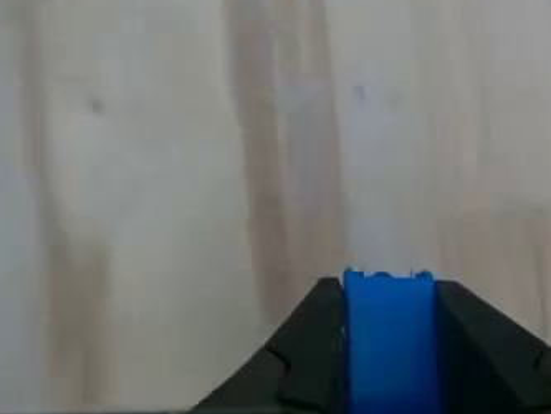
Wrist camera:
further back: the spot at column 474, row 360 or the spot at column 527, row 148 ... the spot at column 527, row 148
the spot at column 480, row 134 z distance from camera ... 13 cm
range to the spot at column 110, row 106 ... 13 cm
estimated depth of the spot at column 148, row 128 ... 13 cm
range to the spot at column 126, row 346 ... 13 cm
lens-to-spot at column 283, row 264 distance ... 13 cm
